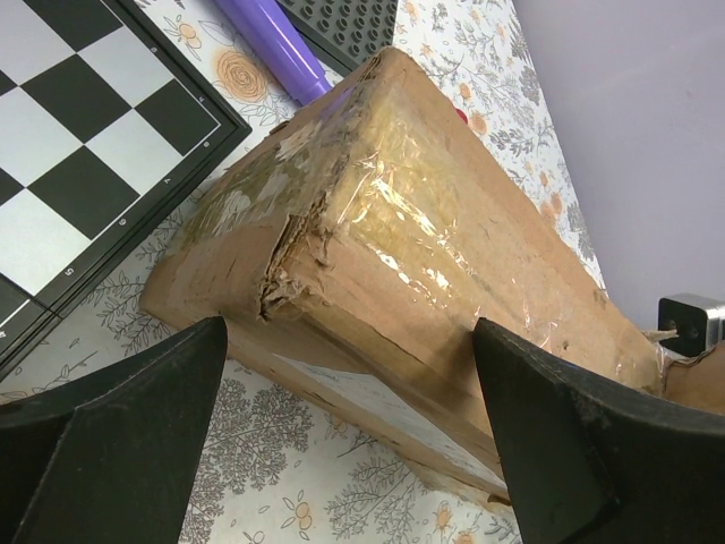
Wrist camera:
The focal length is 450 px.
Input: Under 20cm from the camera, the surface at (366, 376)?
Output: Yes.
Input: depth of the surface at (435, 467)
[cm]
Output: 27.5
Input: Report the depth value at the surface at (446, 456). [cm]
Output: 20.5
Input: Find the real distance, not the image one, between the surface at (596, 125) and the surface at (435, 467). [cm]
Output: 59.1
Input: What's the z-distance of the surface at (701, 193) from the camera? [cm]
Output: 58.4
